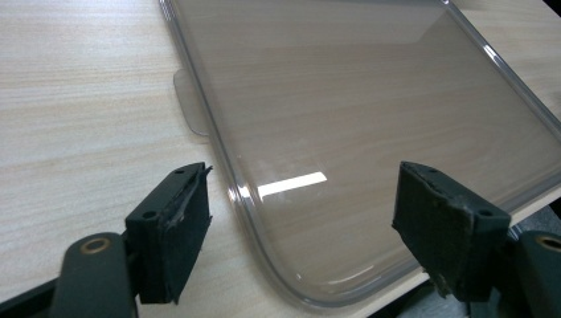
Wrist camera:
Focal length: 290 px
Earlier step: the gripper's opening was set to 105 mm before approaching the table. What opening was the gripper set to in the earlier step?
The gripper's opening was set to 105 mm.

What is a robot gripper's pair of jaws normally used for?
They are normally used for grasping and holding objects.

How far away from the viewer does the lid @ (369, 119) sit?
Approx. 19.8 centimeters.

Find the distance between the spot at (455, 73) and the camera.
Approx. 27.5 centimeters.

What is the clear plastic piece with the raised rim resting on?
A light wood-grain surface

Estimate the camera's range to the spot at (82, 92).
Approx. 13.6 centimeters.

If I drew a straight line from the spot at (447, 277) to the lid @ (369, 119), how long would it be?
Approx. 14.1 centimeters.

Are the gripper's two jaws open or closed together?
The two jaws are open, with a gap between them.

